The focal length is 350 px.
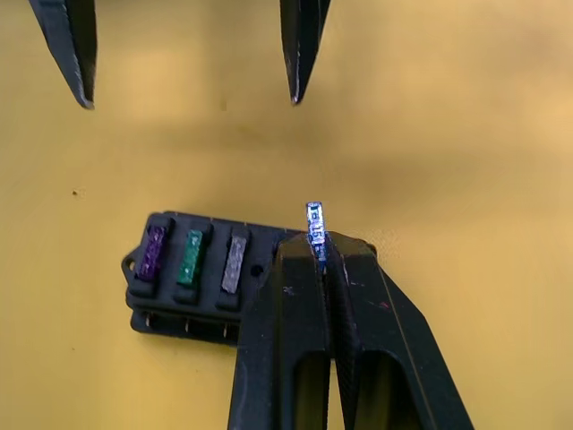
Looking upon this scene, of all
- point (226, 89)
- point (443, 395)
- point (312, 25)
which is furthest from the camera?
point (226, 89)

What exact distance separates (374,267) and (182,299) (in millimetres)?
78

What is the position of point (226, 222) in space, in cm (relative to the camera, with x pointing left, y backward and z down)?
(2.5, -14.3, 0.4)

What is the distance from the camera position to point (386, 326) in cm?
6.3

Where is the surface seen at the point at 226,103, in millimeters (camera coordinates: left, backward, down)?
(33, -187, -58)

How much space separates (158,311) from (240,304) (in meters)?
0.030

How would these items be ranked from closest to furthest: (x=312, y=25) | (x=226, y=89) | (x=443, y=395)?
1. (x=443, y=395)
2. (x=312, y=25)
3. (x=226, y=89)

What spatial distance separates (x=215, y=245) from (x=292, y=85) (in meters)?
0.066

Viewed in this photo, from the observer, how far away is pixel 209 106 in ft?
0.611

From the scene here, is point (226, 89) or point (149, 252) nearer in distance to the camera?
point (149, 252)

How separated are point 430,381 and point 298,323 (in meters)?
0.023

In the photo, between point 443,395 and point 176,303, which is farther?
point 176,303

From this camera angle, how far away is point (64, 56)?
4.28 inches

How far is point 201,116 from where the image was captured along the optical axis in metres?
0.184

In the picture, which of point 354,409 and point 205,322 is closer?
point 354,409

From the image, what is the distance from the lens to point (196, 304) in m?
0.126

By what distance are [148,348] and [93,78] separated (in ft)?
0.339

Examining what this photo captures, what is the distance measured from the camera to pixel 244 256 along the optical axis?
134mm

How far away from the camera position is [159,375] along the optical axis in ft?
0.445

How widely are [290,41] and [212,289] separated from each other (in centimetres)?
9.3

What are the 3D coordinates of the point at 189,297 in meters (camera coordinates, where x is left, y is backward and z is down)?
(0.035, -0.125, 0.030)

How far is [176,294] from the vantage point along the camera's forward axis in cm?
12.5

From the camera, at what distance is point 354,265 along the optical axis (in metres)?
0.074
